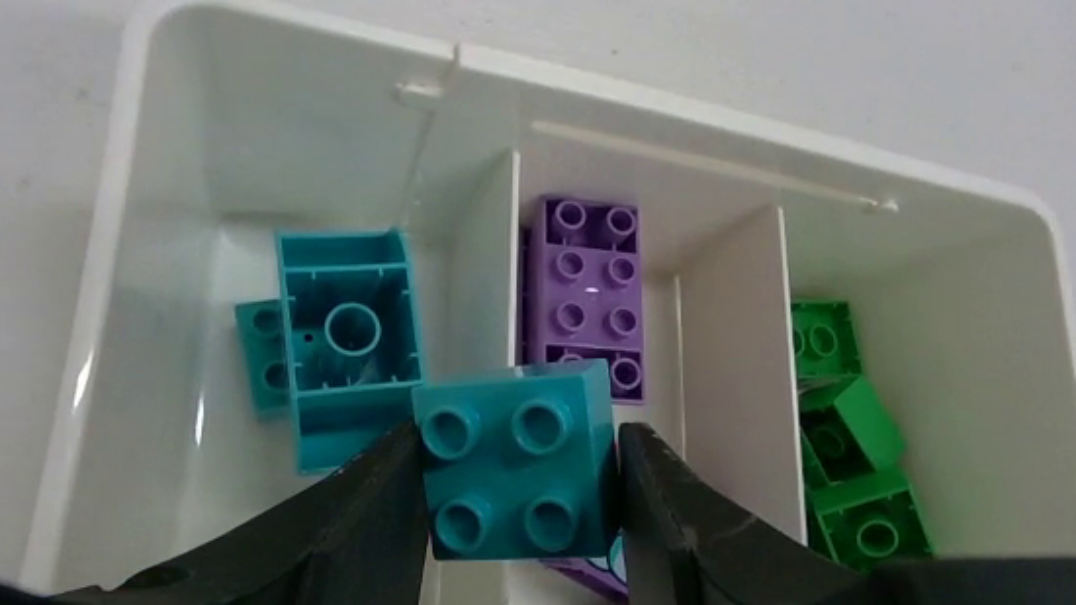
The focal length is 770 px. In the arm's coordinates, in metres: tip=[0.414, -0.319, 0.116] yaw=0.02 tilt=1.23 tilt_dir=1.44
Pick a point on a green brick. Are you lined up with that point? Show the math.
Green brick: at (865, 519)
Where the gripper would land if lowered straight down: (537, 437)
Offset right in the image ≈ 0.139 m
Offset up in the image ≈ -0.007 m
Image right, in the arm's axes = (cos(yaw), sin(yaw)) = (cos(0.02), sin(0.02)) = (1.000, 0.020)
Image up, in the arm's axes = (-sin(yaw), cos(yaw)) = (-0.020, 1.000)
Move = offset right × image right + offset up × image up = 0.139 × (1.000, 0.020) + (-0.007) × (-0.020, 1.000) = (0.139, -0.004) m
New position = tip + move = (0.414, -0.319) + (0.139, -0.004) = (0.553, -0.323) m
Distance to move = √(0.139² + (-0.004)²) = 0.139 m
Lined up (within 0.02 m)? 0.139 ≥ 0.02, so no
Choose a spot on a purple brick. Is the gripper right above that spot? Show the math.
Purple brick: at (583, 265)
Where the gripper would land if lowered straight down: (537, 437)
Offset right in the image ≈ 0.031 m
Offset up in the image ≈ 0.062 m
Image right, in the arm's axes = (cos(yaw), sin(yaw)) = (cos(0.02), sin(0.02)) = (1.000, 0.020)
Image up, in the arm's axes = (-sin(yaw), cos(yaw)) = (-0.020, 1.000)
Move = offset right × image right + offset up × image up = 0.031 × (1.000, 0.020) + 0.062 × (-0.020, 1.000) = (0.030, 0.063) m
New position = tip + move = (0.414, -0.319) + (0.030, 0.063) = (0.444, -0.256) m
Distance to move = √(0.030² + 0.063²) = 0.070 m
Lined up (within 0.02 m)? 0.070 ≥ 0.02, so no
